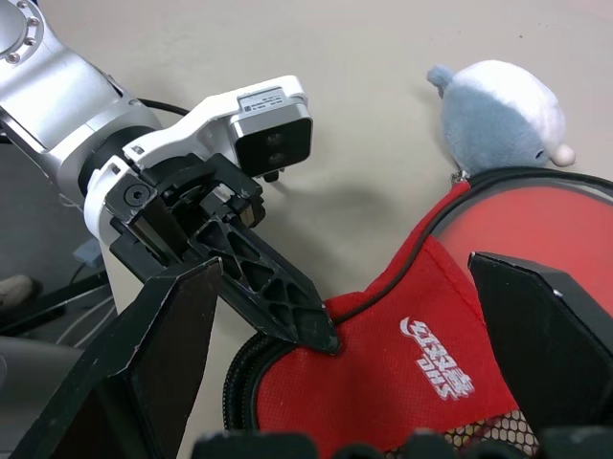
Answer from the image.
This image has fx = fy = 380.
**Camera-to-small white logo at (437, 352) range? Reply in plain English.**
From the lens, the small white logo at (437, 352) is about 6.3 inches away.

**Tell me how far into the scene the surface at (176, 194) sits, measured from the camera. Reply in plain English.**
Measured from the camera, the surface at (176, 194) is 5.6 inches away.

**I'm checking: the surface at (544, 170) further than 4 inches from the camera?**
yes

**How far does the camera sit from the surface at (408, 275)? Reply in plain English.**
Along the camera's viewing axis, the surface at (408, 275) is 7.4 inches out.

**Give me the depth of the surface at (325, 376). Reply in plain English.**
The picture puts the surface at (325, 376) at a depth of 6.0 inches.

